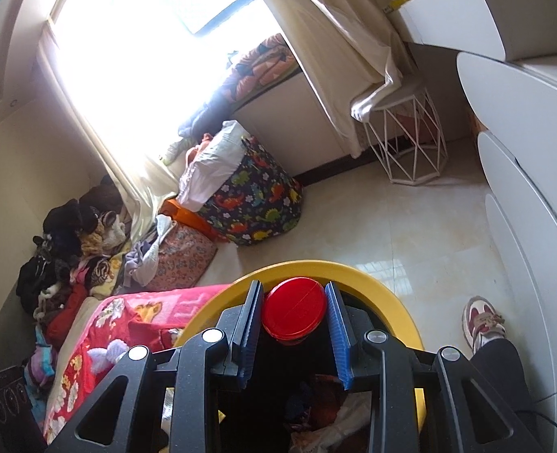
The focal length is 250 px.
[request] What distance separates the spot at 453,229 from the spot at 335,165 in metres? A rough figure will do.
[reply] 0.8
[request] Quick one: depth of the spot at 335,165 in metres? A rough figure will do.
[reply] 1.4
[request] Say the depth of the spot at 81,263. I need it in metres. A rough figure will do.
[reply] 1.4
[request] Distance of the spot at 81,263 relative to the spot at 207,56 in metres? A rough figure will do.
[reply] 1.9
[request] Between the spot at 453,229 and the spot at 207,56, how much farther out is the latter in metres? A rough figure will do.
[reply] 1.0
